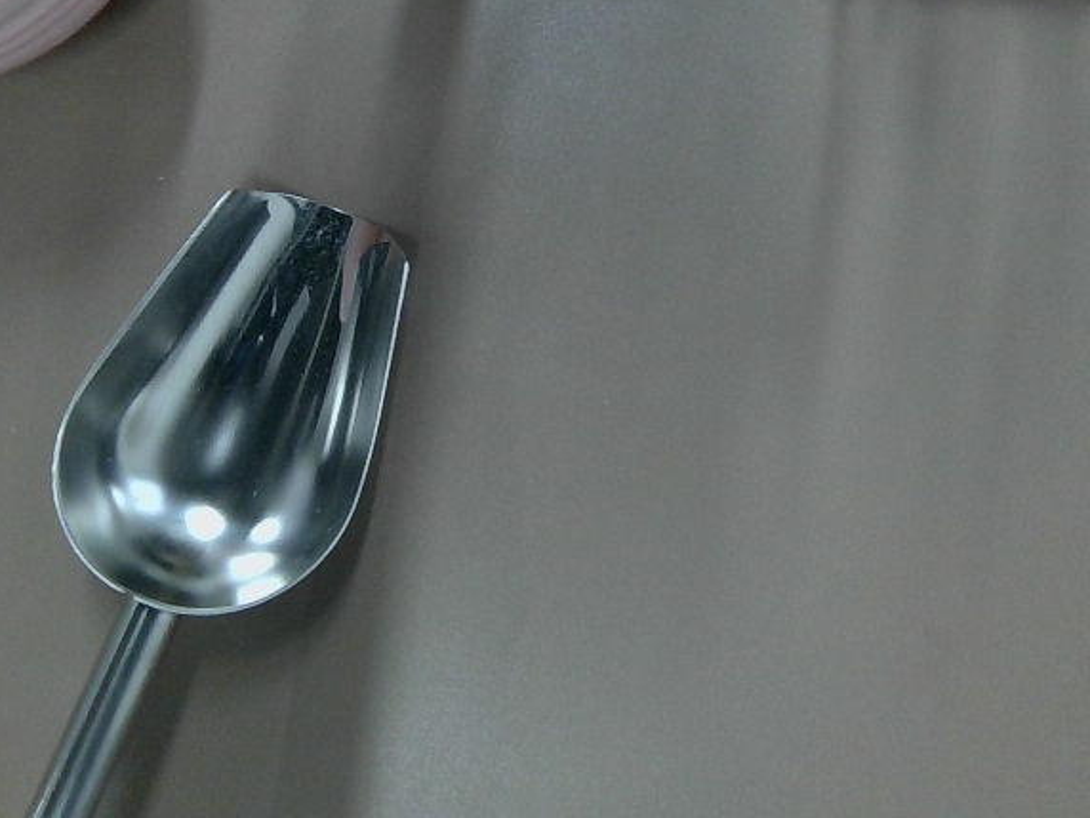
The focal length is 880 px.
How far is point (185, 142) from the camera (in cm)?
32.6
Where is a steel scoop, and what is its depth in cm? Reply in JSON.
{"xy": [233, 420], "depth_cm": 29.8}
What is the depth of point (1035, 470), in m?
0.32
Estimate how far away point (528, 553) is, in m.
0.32
